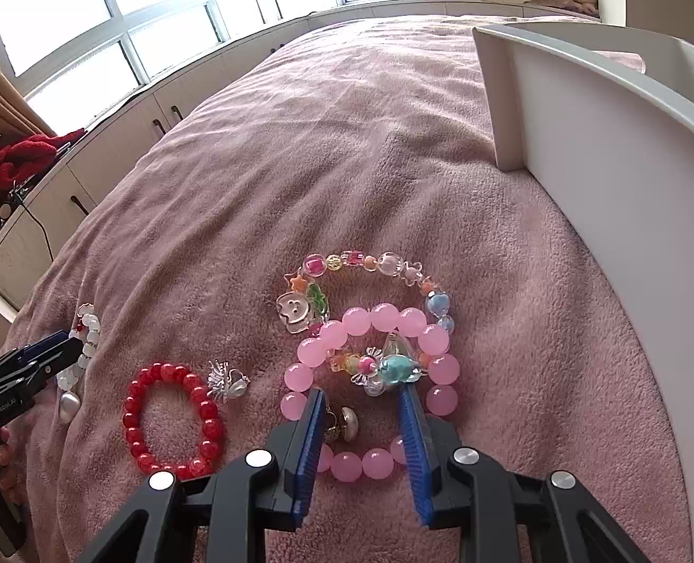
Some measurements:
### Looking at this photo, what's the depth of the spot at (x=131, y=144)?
The distance between the lens and the spot at (x=131, y=144) is 74.1 cm.

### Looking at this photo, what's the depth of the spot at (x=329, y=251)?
The distance between the lens and the spot at (x=329, y=251) is 16.9 cm.

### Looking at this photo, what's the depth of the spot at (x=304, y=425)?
The distance between the lens and the spot at (x=304, y=425) is 8.9 cm.

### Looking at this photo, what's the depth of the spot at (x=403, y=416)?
The distance between the lens and the spot at (x=403, y=416) is 10.0 cm.

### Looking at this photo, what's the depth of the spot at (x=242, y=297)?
The distance between the lens and the spot at (x=242, y=297) is 16.5 cm.

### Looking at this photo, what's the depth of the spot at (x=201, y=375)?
The distance between the lens and the spot at (x=201, y=375) is 14.7 cm.

